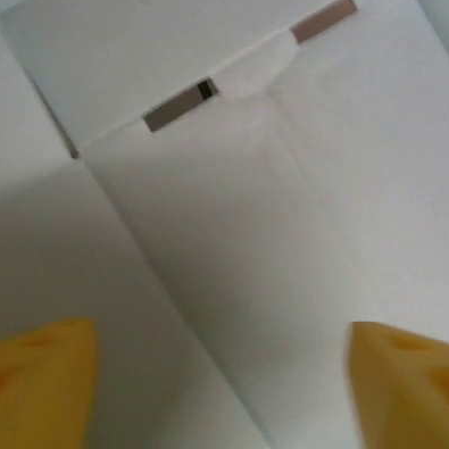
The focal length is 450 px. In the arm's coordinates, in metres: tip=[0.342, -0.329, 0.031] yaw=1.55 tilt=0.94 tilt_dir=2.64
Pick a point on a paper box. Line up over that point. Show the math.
Paper box: at (227, 260)
Where the gripper would land: (171, 341)
Offset right in the image: about 0.014 m
Offset up in the image: about 0.020 m
Image right, in the arm's axes = (cos(yaw), sin(yaw)) = (cos(1.55), sin(1.55)) = (0.021, 1.000)
Image up, in the arm's axes = (-sin(yaw), cos(yaw)) = (-1.000, 0.021)
Move = offset right * image right + offset up * image up = 0.014 * (0.021, 1.000) + 0.020 * (-1.000, 0.021) = (-0.020, 0.014) m
New position = tip + move = (0.342, -0.329) + (-0.020, 0.014) = (0.322, -0.315) m
Length of the move = sqrt((-0.020)^2 + 0.014^2) = 0.024 m
Lined up already (within 0.02 m)? 0.024 >= 0.02, so no
